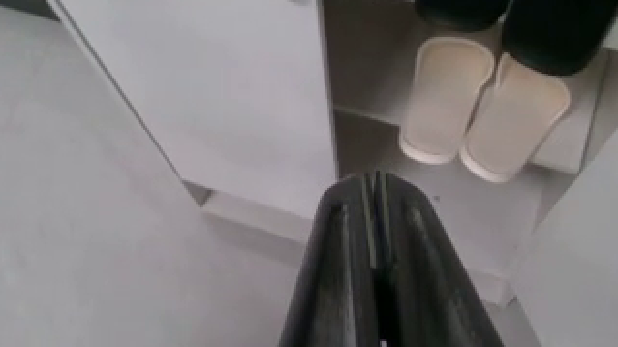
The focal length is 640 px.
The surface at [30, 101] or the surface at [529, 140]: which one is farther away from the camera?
surface at [30, 101]
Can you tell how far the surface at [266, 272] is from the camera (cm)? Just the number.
111.3
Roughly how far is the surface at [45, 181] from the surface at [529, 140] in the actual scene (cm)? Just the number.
92.7
